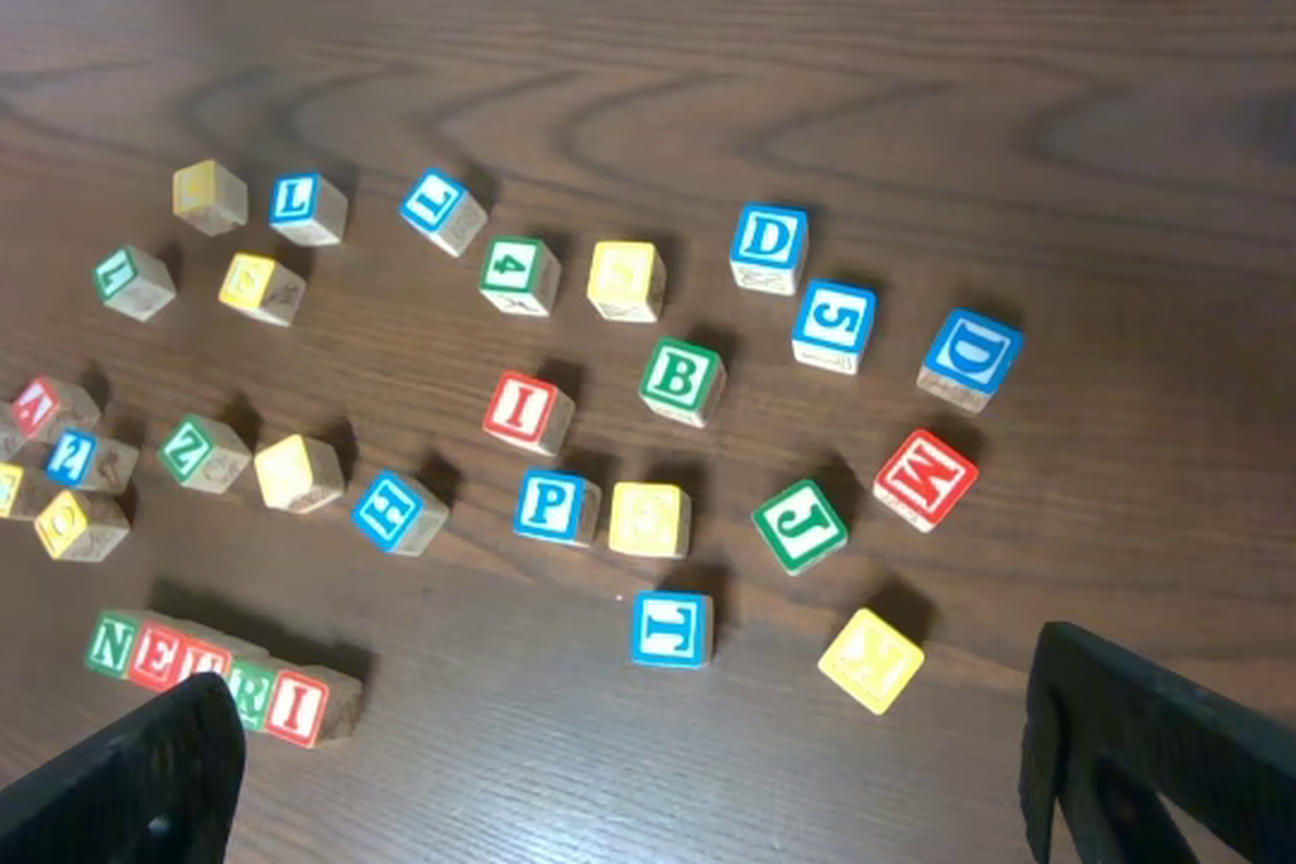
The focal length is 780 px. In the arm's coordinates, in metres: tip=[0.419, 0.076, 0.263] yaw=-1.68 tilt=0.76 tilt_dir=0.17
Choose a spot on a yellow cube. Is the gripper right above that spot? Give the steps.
Yellow cube: pixel (872, 661)
Spot straight below the gripper: (766, 682)
Offset right in the picture ≈ 0.044 m
Offset up in the picture ≈ 0.009 m
Picture right, in the arm's axes = (cos(yaw), sin(yaw)) = (cos(-1.68), sin(-1.68)) = (-0.109, -0.994)
Picture up, in the arm's axes = (-sin(yaw), cos(yaw)) = (0.994, -0.109)
Move = offset right * picture right + offset up * picture up = 0.044 * (-0.109, -0.994) + 0.009 * (0.994, -0.109) = (0.004, -0.045) m
Goal = tip + move = (0.419, 0.076) + (0.004, -0.045) = (0.423, 0.031) m
Length of the move = sqrt(0.004^2 + (-0.045)^2) = 0.045 m
Lined up (within 0.02 m)? 0.045 >= 0.02, so no
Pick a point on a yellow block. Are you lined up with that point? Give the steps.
Yellow block: pixel (622, 260)
Spot straight below the gripper: (766, 682)
Offset right in the picture ≈ -0.056 m
Offset up in the picture ≈ 0.195 m
Picture right, in the arm's axes = (cos(yaw), sin(yaw)) = (cos(-1.68), sin(-1.68)) = (-0.109, -0.994)
Picture up, in the arm's axes = (-sin(yaw), cos(yaw)) = (0.994, -0.109)
Move = offset right * picture right + offset up * picture up = -0.056 * (-0.109, -0.994) + 0.195 * (0.994, -0.109) = (0.200, 0.034) m
Goal = tip + move = (0.419, 0.076) + (0.200, 0.034) = (0.619, 0.110) m
Length of the move = sqrt(0.200^2 + 0.034^2) = 0.203 m
Lined up (within 0.02 m)? 0.203 >= 0.02, so no
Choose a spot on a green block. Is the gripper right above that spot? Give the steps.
Green block: pixel (798, 524)
Spot straight below the gripper: (766, 682)
Offset right in the picture ≈ 0.019 m
Offset up in the picture ≈ 0.063 m
Picture right, in the arm's axes = (cos(yaw), sin(yaw)) = (cos(-1.68), sin(-1.68)) = (-0.109, -0.994)
Picture up, in the arm's axes = (-sin(yaw), cos(yaw)) = (0.994, -0.109)
Move = offset right * picture right + offset up * picture up = 0.019 * (-0.109, -0.994) + 0.063 * (0.994, -0.109) = (0.061, -0.026) m
Goal = tip + move = (0.419, 0.076) + (0.061, -0.026) = (0.480, 0.050) m
Length of the move = sqrt(0.061^2 + (-0.026)^2) = 0.066 m
Lined up (within 0.02 m)? 0.066 >= 0.02, so no
